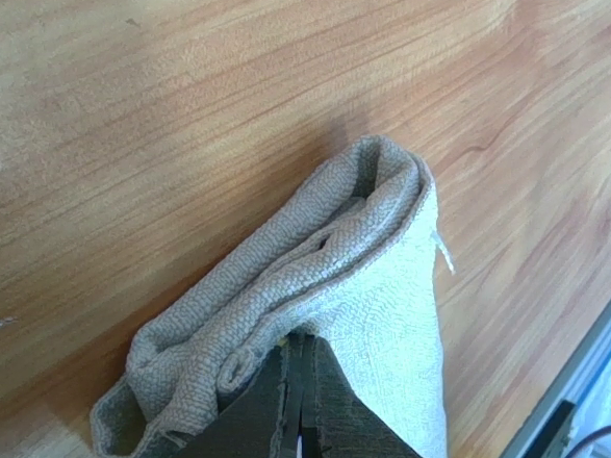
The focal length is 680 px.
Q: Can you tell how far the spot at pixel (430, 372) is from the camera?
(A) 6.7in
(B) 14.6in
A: (A) 6.7in
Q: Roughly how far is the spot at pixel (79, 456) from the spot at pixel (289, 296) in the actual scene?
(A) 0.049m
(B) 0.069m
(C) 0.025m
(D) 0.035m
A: (A) 0.049m
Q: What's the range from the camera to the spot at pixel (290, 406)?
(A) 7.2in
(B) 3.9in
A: (B) 3.9in
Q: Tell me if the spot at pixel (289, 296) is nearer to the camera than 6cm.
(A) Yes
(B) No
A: (B) No
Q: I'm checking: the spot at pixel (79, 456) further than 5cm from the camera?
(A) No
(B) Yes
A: (B) Yes
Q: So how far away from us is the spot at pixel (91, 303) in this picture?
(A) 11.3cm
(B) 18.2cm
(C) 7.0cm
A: (A) 11.3cm
